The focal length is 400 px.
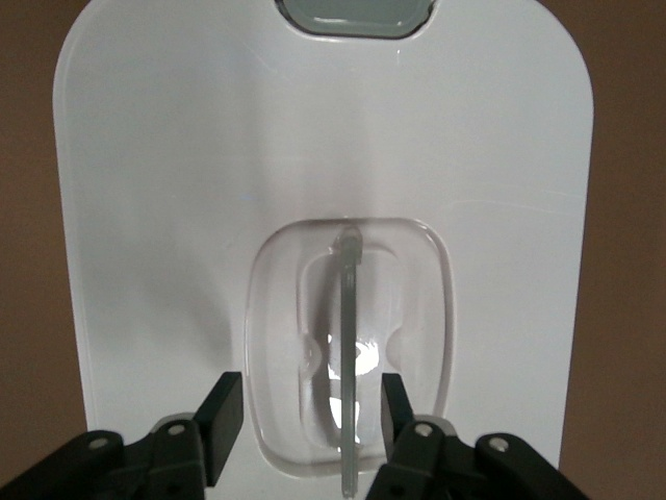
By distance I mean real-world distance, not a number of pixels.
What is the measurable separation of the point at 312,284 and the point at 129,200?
83 mm

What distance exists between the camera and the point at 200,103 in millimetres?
157

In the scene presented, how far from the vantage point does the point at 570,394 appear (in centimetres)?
22.2

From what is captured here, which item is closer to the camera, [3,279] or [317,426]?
[3,279]

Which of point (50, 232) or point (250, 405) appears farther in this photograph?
point (250, 405)

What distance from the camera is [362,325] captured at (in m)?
0.19

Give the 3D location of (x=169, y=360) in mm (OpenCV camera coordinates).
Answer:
(-74, 47, 178)

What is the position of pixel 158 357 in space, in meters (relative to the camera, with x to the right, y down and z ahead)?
(-0.078, 0.045, 0.177)

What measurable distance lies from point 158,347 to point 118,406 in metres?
0.03

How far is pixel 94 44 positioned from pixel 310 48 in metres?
0.08

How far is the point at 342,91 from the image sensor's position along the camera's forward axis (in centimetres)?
16.4

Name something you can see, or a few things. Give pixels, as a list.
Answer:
- clear recessed handle (348, 354)

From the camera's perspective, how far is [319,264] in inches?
7.00

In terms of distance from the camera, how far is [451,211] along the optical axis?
0.603ft

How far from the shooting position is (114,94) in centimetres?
15.3

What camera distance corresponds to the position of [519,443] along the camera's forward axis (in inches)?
4.20

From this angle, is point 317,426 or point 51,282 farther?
point 317,426

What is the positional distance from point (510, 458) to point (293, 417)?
0.12 metres
